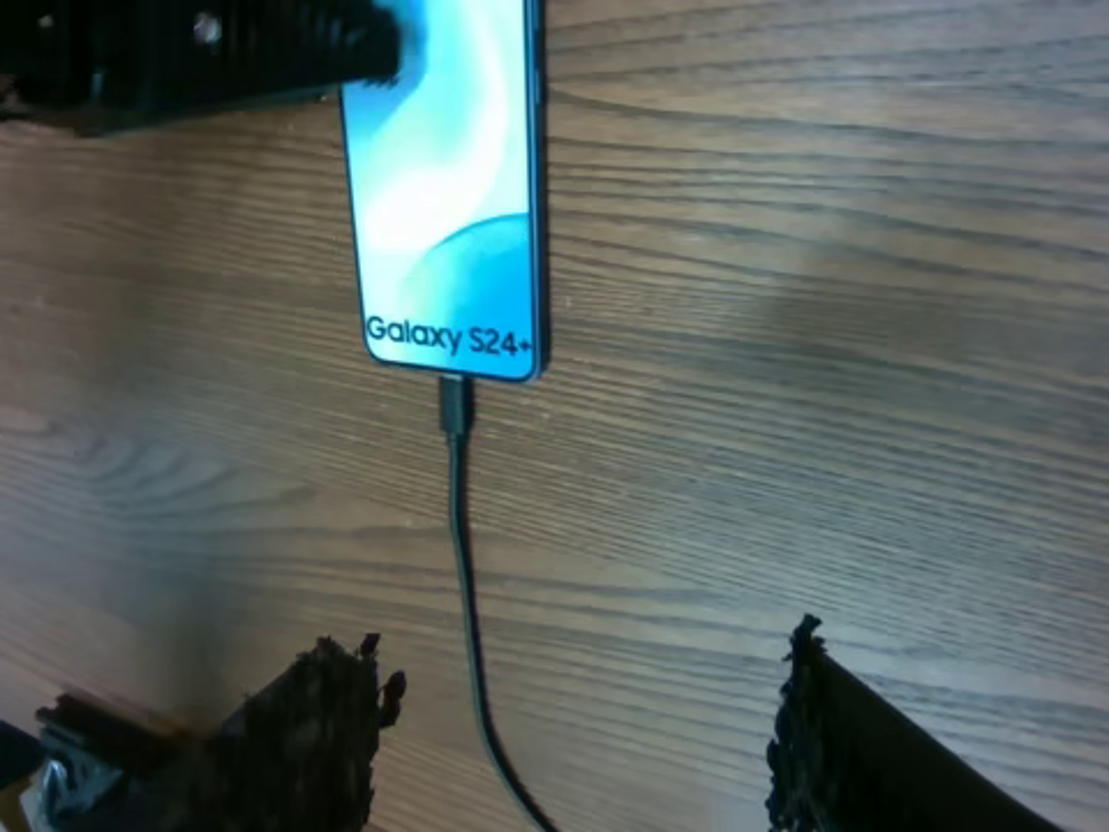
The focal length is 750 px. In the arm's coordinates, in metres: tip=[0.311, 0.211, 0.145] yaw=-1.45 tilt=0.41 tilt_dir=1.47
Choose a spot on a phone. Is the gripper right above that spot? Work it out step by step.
Phone: at (444, 128)
Where the gripper would land: (784, 372)
Gap right in the image: about -0.113 m
Gap up in the image: about 0.070 m
Image right, in the arm's axes = (cos(yaw), sin(yaw)) = (cos(-1.45), sin(-1.45)) = (0.121, -0.993)
Image up, in the arm's axes = (-sin(yaw), cos(yaw)) = (0.993, 0.121)
Move = gap right * image right + gap up * image up = -0.113 * (0.121, -0.993) + 0.070 * (0.993, 0.121) = (0.056, 0.121) m
Goal = tip + move = (0.311, 0.211) + (0.056, 0.121) = (0.367, 0.332) m
Distance to move = sqrt(0.056^2 + 0.121^2) = 0.133 m
Lined up (within 0.02 m)? 0.133 >= 0.02, so no
